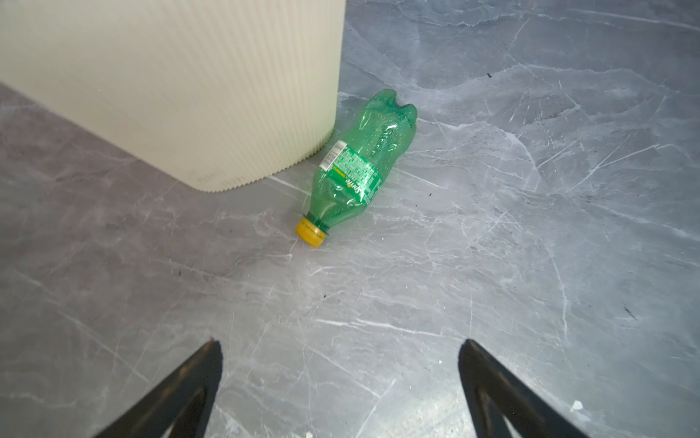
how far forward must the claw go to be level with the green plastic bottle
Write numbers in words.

sixteen centimetres

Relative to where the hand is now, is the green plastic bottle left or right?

right

